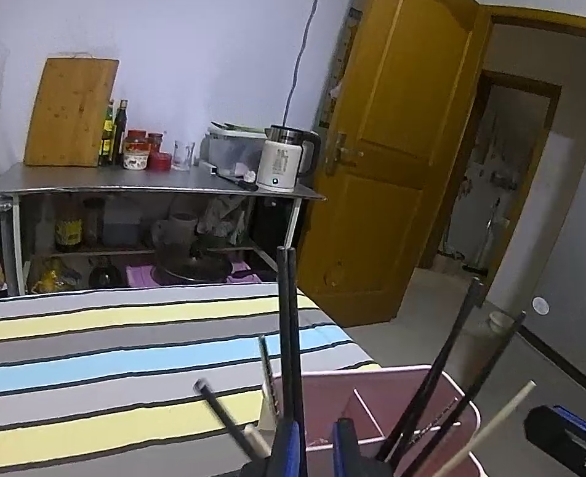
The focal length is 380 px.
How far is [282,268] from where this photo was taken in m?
0.173

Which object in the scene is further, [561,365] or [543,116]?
[543,116]

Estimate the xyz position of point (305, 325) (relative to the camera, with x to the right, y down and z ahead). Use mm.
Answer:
(19, 132, 565)

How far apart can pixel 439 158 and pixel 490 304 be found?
1.572 metres

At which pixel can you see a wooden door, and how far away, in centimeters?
(397, 147), 170.7 centimeters

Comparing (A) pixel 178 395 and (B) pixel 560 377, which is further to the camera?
(B) pixel 560 377

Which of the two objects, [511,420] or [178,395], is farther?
[511,420]

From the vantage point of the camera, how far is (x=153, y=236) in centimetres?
152.9

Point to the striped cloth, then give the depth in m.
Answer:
[16, 406], 0.285 m

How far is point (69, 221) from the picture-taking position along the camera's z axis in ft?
4.292

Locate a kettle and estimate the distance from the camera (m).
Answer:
(284,159), 1.346 m

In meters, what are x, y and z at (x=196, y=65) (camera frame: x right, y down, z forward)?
(-0.416, -0.768, 1.482)

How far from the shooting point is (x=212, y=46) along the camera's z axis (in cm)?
148.1

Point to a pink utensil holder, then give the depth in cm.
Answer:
[385,394], 25.5 cm

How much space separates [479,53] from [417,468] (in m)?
2.133

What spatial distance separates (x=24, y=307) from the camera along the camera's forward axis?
446mm

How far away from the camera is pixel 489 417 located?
1040 mm

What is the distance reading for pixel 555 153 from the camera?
2326 mm

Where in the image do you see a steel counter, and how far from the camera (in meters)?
(151, 187), 1.145 meters

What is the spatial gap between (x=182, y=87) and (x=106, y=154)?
1.366ft

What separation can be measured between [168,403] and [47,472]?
0.493 ft

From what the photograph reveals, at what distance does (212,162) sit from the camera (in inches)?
61.60
